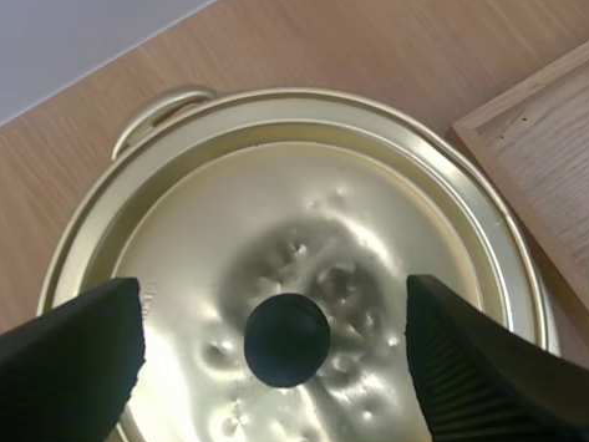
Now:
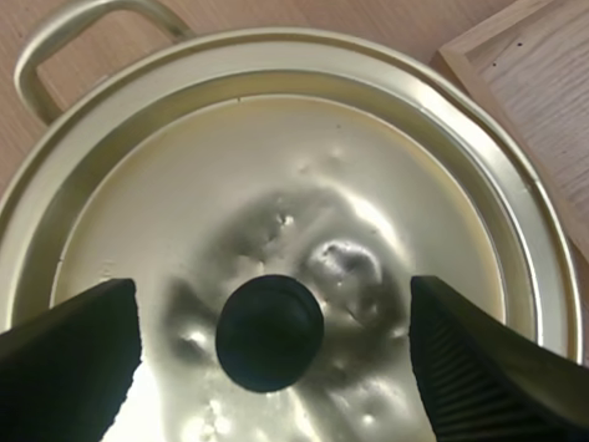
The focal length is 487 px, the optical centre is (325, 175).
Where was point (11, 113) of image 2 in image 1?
[89, 179]
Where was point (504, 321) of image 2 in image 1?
hidden
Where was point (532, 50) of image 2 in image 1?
[535, 124]
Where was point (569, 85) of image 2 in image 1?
[570, 154]
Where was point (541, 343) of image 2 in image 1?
hidden
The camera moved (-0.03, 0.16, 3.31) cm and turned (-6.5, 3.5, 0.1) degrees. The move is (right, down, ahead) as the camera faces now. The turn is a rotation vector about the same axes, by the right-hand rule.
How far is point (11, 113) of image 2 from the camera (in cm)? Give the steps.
Match in image 1: (89, 179)
Lens distortion: small
Corrected for the turn = (89, 179) rotated by (6.5, -3.5, -0.1) degrees = (50, 123)
Parallax in x = 50 − 11 = 39 px
Pixels from centre = 50 − 325 = -275 px
Depth = (focal length × move right − pixels from centre × move ahead) / parallax = (487 × (-0.03) − (-275) × 3.31) / 39 = (-14.61 − (-910.25)) / 39 = 895.64 / 39 = 23.0 cm
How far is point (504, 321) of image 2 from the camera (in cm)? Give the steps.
Match in image 1: hidden, so can't triangulate
Depth ≈ 14.2 cm
